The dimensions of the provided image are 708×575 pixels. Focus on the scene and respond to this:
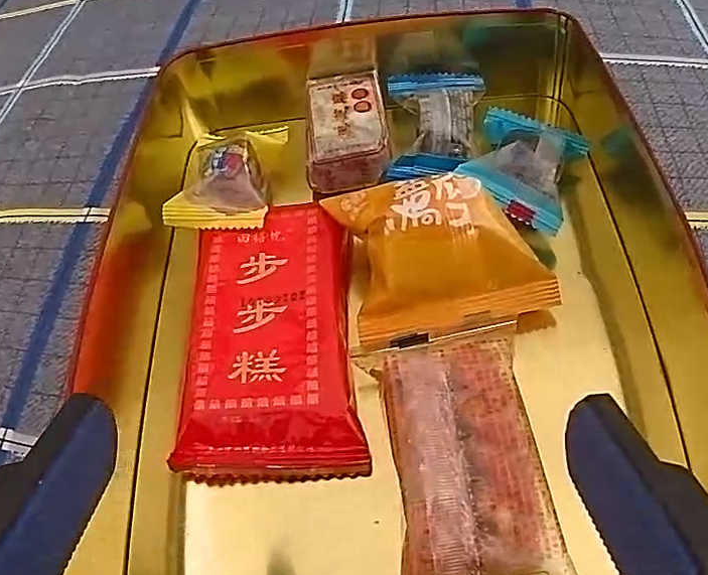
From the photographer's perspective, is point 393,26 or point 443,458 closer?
point 443,458

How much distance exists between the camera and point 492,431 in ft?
0.56

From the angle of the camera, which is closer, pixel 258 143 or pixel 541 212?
pixel 541 212

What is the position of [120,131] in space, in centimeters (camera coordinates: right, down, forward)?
(-12.2, -8.0, 30.0)

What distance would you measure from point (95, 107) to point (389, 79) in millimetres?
171

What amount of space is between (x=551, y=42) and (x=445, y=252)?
0.381ft

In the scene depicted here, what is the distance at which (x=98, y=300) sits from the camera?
17.9 centimetres

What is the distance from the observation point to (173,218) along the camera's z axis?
0.23m

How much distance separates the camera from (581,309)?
8.27 inches

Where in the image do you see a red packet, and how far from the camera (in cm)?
(270,343), 20.1 cm

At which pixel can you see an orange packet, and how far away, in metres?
[447,253], 0.196 metres

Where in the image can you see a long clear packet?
(465, 494)

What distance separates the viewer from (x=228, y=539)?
0.18 meters

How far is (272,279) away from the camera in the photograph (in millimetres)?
216

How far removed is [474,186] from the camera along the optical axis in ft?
0.64

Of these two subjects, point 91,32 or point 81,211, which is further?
point 91,32

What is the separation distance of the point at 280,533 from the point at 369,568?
0.096 feet

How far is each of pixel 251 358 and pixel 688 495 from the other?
145 mm

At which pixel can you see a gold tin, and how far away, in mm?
[647,192], 186 mm

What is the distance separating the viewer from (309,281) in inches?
8.35

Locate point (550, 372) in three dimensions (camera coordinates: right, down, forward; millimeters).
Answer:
(65, 29, 199)
